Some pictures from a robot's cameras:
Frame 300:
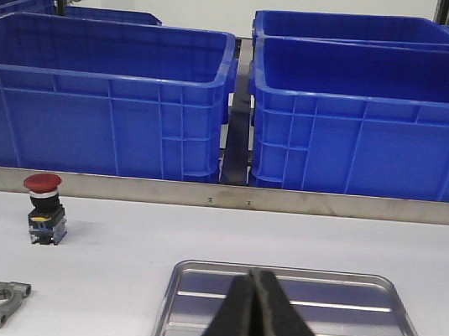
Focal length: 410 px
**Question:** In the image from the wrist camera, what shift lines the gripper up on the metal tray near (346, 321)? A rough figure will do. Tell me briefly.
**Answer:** The move is 9cm right and 19cm down.

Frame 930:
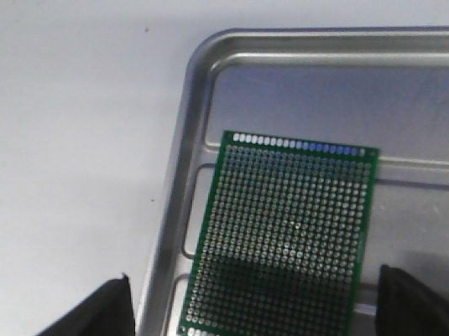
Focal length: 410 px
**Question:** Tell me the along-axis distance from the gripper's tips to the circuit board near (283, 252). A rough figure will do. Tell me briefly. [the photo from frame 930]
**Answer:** 4cm from the fingertips.

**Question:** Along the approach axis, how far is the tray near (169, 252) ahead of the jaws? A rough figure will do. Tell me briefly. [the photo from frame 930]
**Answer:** About 4cm, forward only.

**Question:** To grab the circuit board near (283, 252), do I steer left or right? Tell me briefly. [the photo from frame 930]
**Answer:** right

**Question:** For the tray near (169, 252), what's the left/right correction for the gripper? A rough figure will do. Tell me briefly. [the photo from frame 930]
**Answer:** Should be 3cm left.

